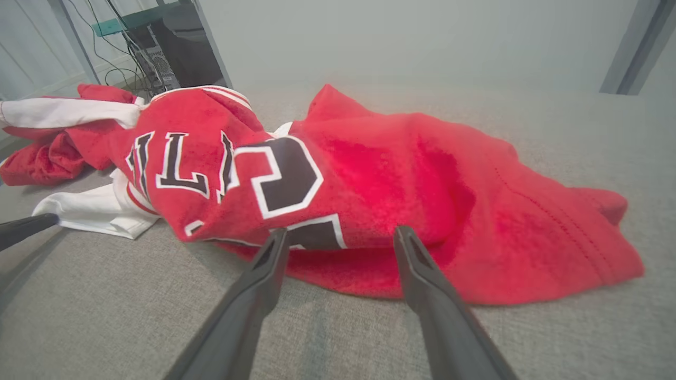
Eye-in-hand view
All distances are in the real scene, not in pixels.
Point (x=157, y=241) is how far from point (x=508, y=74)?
25.3 in
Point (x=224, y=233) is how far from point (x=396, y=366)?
4.0 in
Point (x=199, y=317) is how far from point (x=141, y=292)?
2.1 in
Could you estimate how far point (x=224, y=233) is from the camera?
5.2 in
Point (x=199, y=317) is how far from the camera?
5.6 in
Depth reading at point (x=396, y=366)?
4.4 in
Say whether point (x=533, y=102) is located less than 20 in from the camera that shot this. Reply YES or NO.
YES
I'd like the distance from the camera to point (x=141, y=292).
6.4 in
